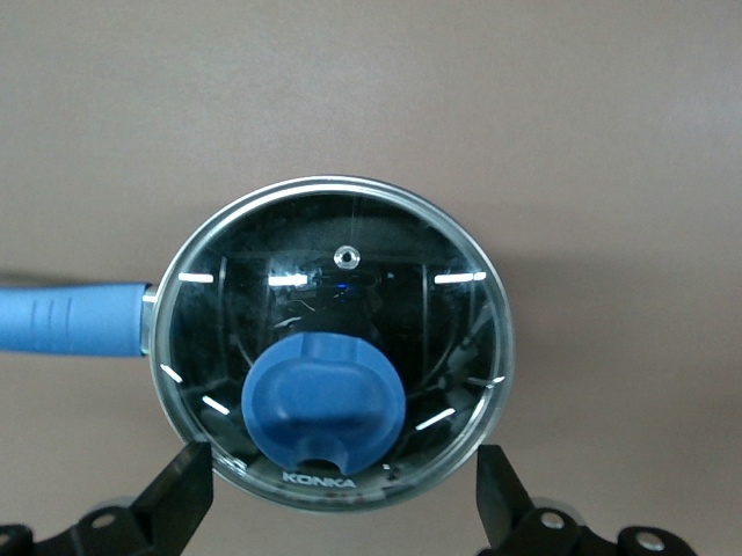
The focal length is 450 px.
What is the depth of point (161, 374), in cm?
21.7
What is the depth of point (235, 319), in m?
0.20
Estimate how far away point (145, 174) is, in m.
0.28
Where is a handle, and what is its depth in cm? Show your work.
Position in the image: (78, 319)
Opposite edges: (73, 286), (73, 355)
Span in pixels = 355 - 286 = 69 px
Real span ≈ 3.3 cm
Depth = focal length × real span / span in pixels = 450 × 3.3 / 69 = 21.5 cm
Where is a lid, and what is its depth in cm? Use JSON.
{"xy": [339, 379], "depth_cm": 17.2}
